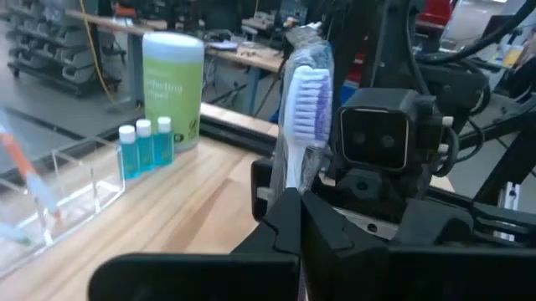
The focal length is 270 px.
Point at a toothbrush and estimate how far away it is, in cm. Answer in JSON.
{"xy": [307, 104], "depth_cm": 11.6}
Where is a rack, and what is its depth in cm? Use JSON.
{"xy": [51, 53], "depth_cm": 240.7}
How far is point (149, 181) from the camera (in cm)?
46.2
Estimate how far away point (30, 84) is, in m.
2.62
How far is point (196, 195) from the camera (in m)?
0.45
